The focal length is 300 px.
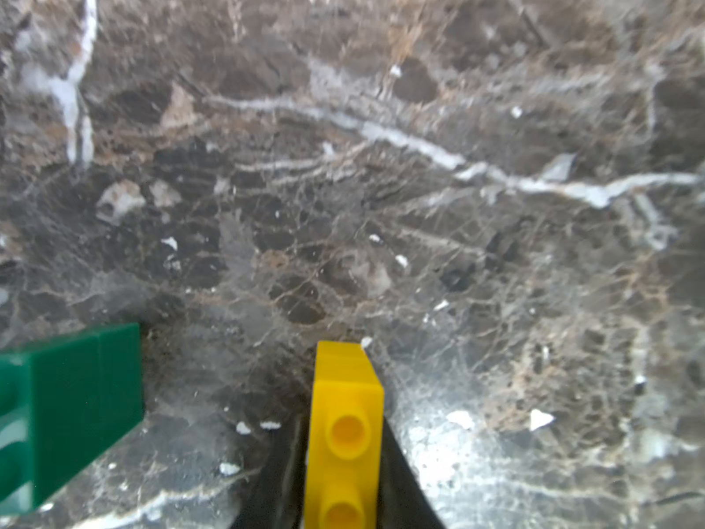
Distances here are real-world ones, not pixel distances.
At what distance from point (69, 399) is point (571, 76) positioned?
0.606 ft

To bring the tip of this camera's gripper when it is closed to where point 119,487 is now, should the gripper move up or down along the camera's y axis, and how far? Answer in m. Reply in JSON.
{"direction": "down", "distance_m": 0.022}

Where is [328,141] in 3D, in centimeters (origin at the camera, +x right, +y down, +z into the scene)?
(-0.9, -4.1, 10.5)

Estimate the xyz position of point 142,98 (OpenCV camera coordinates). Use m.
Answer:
(-0.075, -0.056, 0.099)

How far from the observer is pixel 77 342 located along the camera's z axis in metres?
0.072

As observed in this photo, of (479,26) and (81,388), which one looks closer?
(81,388)

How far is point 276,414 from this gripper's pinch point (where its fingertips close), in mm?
20

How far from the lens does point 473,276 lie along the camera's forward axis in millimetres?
109

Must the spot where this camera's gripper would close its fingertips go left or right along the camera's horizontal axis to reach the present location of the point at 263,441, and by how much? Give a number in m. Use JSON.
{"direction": "left", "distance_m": 0.023}

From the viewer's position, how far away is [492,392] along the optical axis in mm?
109

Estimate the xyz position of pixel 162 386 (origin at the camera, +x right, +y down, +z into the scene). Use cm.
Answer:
(-6.5, 3.9, 9.8)

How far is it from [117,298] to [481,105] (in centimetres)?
14.4

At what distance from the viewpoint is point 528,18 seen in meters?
0.113

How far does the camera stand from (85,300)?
0.096 meters

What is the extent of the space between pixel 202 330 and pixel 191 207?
0.040 meters

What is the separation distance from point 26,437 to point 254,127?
98mm

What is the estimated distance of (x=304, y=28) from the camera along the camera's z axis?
4.14 inches

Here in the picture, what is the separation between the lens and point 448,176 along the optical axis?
0.109 m

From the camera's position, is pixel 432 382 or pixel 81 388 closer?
pixel 81 388

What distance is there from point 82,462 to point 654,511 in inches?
7.14

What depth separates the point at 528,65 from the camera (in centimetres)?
11.3

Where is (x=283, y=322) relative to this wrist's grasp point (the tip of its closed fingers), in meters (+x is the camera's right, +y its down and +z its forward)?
(-0.017, -0.029, 0.006)

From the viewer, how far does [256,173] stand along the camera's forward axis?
10.2cm

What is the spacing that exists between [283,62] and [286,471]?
0.119 metres
